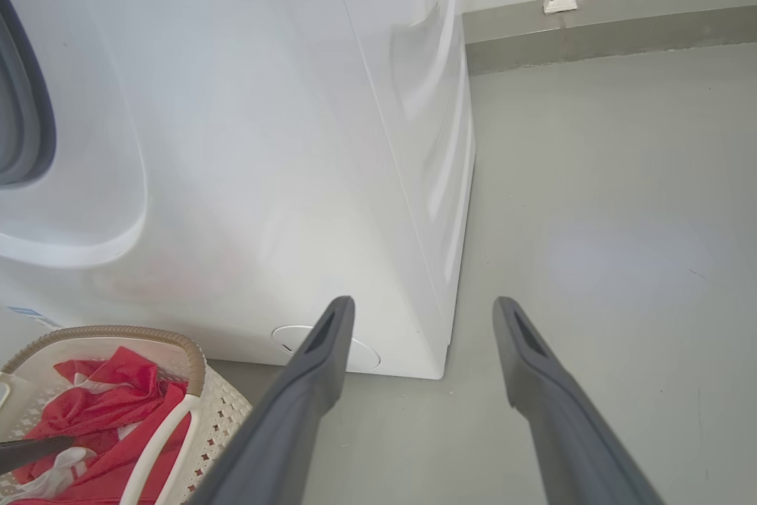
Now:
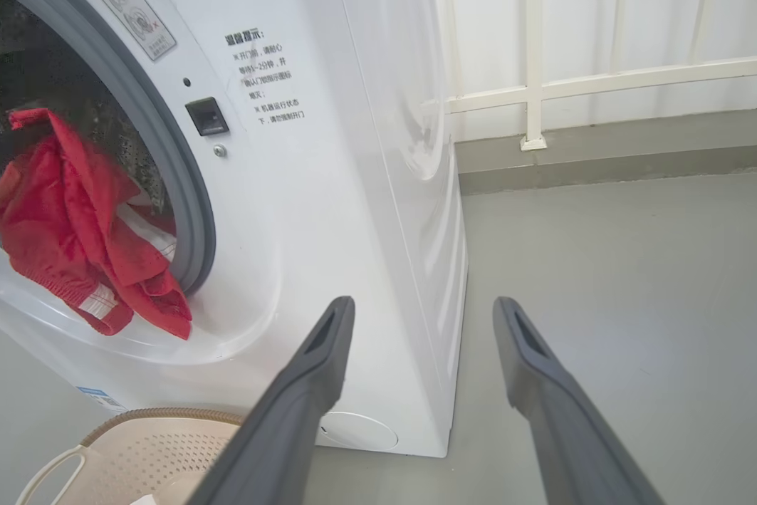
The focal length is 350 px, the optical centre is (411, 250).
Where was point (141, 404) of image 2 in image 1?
[77, 323]
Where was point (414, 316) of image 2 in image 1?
[377, 173]
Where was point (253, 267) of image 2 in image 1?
[91, 92]
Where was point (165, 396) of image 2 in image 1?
[91, 313]
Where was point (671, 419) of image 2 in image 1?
[735, 332]
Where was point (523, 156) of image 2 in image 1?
[546, 19]
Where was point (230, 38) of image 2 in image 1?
out of view
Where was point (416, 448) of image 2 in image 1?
[403, 370]
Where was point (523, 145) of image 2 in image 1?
[547, 6]
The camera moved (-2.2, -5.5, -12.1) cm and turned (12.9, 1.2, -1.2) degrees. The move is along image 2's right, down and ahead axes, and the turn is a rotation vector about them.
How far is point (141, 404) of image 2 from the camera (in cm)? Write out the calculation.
In image 1: (77, 323)
Lens distortion: too large to triangulate
Depth ≈ 48.1 cm
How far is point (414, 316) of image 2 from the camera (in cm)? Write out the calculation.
In image 1: (377, 173)
Lens distortion: small
Corrected for the turn = (377, 173) rotated by (-12.9, -1.2, 1.2) degrees = (371, 252)
Disparity in y = 252 - 316 = -64 px
Pixels from centre = 252 - 250 = 2 px
Depth = (focal length · move down - pixels from centre · move ahead) / disparity = (350 · (-5.5) - 2 · (-12.1)) / (-64) = (-1925 - (-24.2)) / (-64) = -1900.8 / (-64) = 29.7 cm
